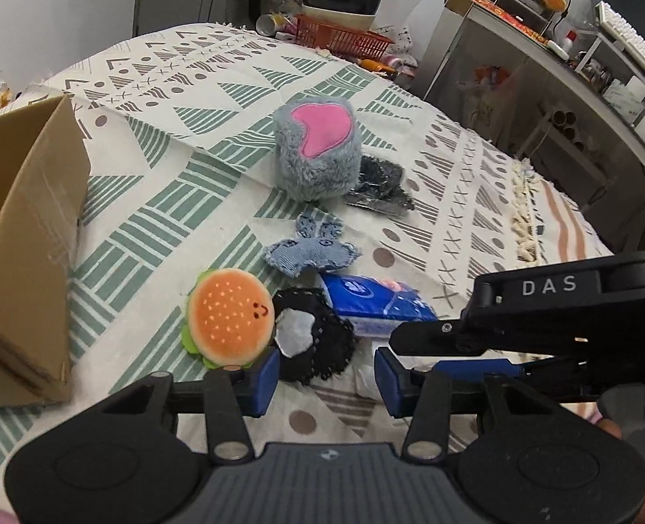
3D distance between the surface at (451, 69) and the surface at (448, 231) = 74.9 cm
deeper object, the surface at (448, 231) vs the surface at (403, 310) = the surface at (448, 231)
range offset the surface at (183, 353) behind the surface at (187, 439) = 3.0 cm
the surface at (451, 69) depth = 78.7 cm
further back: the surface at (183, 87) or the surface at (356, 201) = the surface at (183, 87)
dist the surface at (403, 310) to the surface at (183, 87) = 38.2 cm
